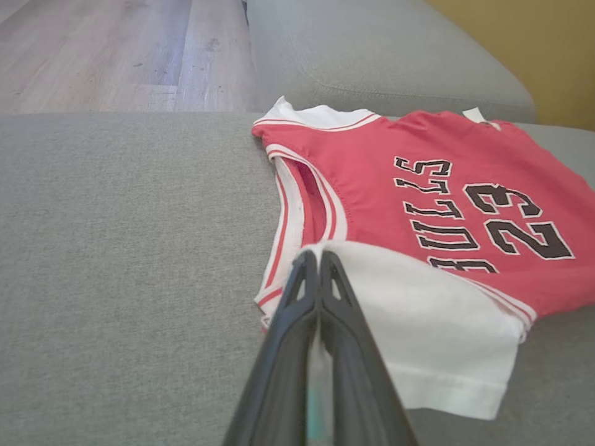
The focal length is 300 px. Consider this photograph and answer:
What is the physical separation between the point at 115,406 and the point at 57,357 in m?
0.046

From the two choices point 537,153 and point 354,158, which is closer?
point 354,158

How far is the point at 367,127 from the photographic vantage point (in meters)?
0.353

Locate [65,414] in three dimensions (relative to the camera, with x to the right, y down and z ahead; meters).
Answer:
(-0.120, 0.099, 0.153)

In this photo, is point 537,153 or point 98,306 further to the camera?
point 537,153

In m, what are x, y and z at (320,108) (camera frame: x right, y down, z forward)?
(0.031, -0.158, 0.420)

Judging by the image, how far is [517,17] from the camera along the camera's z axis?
71.9 centimetres

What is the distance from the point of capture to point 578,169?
375 mm

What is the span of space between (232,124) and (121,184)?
142 mm

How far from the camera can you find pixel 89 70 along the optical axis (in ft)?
3.557

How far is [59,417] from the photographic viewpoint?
15.2 cm

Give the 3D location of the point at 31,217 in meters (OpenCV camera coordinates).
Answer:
(-0.198, -0.004, 0.231)

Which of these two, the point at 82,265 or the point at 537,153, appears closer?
the point at 82,265

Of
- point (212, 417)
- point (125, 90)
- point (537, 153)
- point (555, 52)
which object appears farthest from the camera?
point (125, 90)

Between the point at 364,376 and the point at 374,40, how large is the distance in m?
0.701

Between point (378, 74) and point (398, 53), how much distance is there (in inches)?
3.72

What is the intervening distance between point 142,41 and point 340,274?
154.7 centimetres

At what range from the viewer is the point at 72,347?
0.568 feet

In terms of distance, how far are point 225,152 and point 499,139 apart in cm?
30.5

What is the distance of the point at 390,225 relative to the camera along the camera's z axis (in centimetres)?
24.5

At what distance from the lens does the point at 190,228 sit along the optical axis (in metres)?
0.235

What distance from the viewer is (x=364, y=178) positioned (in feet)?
0.910

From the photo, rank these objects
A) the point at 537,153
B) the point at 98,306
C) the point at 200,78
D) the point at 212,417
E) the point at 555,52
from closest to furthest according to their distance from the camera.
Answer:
1. the point at 212,417
2. the point at 98,306
3. the point at 537,153
4. the point at 555,52
5. the point at 200,78
